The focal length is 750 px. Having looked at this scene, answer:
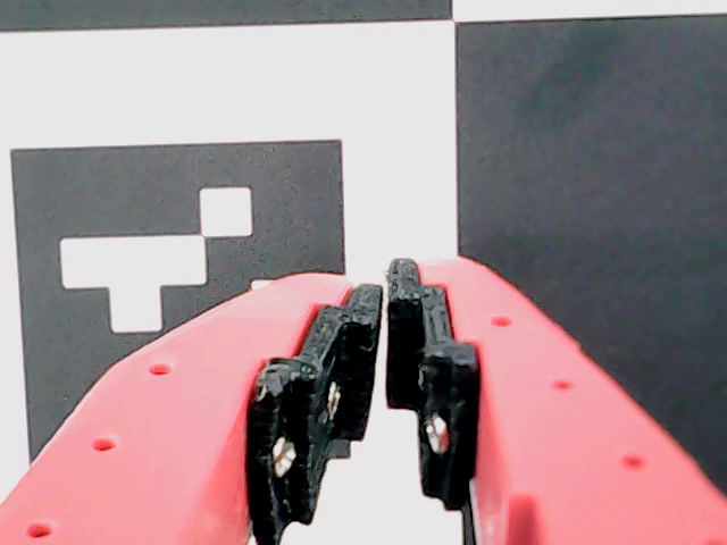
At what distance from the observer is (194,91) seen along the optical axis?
10.2 cm

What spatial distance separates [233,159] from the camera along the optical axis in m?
0.103

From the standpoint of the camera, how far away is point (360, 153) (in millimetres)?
103

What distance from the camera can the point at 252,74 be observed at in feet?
0.332

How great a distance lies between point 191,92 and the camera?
0.334 feet
